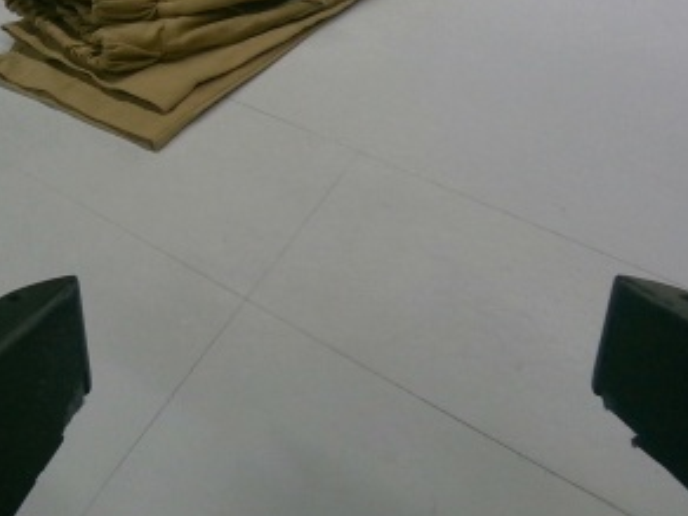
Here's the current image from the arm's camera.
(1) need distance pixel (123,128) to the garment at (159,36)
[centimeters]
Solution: Approximately 5.5 centimeters.
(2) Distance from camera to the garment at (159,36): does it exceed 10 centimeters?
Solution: Yes.
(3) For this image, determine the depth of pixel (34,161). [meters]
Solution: Approximately 0.238 meters.
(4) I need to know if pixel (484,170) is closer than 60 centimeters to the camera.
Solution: Yes.
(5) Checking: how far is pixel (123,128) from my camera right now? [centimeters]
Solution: Approximately 24.7 centimeters.
